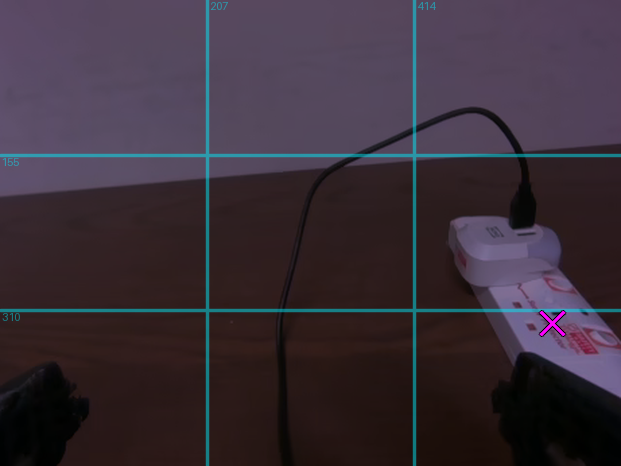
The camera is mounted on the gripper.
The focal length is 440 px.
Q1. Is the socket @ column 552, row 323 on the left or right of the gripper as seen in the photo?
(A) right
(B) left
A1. A

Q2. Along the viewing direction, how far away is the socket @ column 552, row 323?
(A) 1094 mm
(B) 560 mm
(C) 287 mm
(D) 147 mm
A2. C

